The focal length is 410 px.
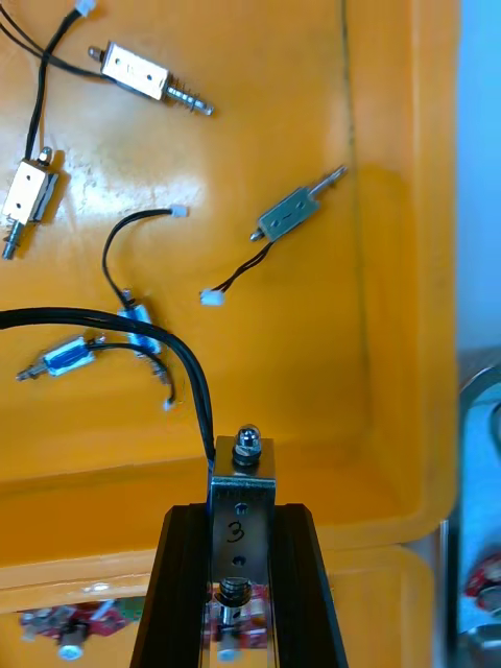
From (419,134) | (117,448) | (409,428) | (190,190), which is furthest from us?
(117,448)

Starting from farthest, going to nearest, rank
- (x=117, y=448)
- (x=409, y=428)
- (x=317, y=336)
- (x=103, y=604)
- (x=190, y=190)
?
(x=103, y=604) → (x=117, y=448) → (x=317, y=336) → (x=190, y=190) → (x=409, y=428)

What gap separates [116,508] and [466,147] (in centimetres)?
27.6

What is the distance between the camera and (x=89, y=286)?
23.0cm

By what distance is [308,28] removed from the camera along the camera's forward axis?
0.19 meters

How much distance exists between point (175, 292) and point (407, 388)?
131 millimetres

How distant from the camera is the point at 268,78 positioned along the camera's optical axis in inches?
7.90

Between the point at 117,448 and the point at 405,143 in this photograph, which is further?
the point at 117,448

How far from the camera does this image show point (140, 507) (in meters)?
0.23

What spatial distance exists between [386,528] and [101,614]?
8.89 inches

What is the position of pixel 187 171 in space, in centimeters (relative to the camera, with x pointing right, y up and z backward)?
(-2.8, 7.9, -21.3)

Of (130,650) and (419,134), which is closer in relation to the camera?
(419,134)

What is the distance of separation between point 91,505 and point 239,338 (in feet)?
0.43

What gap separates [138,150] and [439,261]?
0.15 m

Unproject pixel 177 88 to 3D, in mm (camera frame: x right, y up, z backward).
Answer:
(-31, 117, -201)

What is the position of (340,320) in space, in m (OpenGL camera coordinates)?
(0.058, 0.002, -0.237)

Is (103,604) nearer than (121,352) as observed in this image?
No

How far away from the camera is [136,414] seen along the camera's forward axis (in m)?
0.26

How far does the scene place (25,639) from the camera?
0.31m

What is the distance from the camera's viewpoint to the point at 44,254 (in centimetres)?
22.4

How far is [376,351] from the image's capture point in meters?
0.23

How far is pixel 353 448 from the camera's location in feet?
0.83

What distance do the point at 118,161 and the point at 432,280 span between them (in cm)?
16.2
